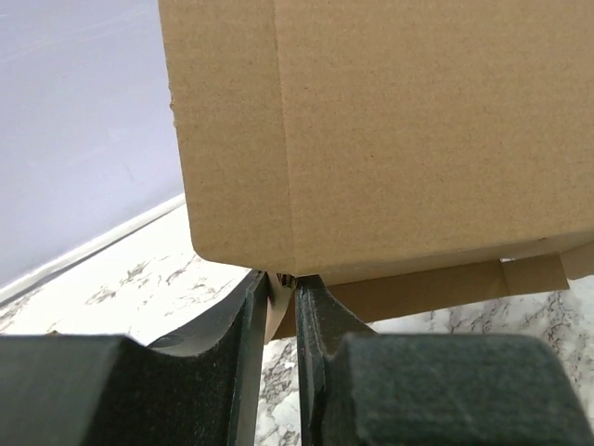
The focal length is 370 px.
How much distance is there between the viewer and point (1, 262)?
0.44 meters

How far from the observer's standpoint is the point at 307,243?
107 millimetres

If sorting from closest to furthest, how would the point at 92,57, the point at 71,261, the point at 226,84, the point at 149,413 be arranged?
the point at 149,413 → the point at 226,84 → the point at 92,57 → the point at 71,261

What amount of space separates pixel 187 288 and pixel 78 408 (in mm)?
389

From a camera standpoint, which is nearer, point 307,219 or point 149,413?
point 149,413

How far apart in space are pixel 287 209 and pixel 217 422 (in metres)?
0.06

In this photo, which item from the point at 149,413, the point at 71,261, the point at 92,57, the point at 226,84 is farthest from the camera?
the point at 71,261

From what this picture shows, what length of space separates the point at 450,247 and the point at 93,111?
473 mm

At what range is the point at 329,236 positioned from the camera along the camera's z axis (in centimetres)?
10.8

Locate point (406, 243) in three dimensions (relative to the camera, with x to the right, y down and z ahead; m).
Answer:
(0.032, 0.005, 0.111)

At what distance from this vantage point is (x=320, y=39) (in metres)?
0.10

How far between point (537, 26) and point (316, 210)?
88 mm

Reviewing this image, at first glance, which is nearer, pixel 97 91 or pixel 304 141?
pixel 304 141

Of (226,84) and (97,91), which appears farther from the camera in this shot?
(97,91)

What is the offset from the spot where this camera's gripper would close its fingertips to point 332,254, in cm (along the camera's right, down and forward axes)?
(1.7, -1.1, -4.1)

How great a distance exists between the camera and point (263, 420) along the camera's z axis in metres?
0.28

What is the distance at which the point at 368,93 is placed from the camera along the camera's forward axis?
10.5 centimetres

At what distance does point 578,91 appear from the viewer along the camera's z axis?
0.12 meters

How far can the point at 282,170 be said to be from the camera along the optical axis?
10.3 centimetres

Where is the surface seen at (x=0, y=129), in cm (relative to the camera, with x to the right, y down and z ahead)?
(-32.8, -10.7, 39.3)

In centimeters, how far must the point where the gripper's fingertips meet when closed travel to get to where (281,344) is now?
19.8

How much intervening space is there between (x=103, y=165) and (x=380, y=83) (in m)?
0.47

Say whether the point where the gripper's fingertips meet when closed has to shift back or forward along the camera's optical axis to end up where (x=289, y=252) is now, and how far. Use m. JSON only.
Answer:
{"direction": "back", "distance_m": 0.043}

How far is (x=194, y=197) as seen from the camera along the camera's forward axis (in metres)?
0.10

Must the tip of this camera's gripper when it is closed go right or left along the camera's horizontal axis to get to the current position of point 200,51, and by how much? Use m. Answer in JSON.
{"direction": "left", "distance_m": 0.020}

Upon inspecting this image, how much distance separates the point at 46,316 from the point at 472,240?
453mm

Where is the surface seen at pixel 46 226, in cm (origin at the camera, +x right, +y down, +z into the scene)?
(-32.5, -0.2, 46.1)
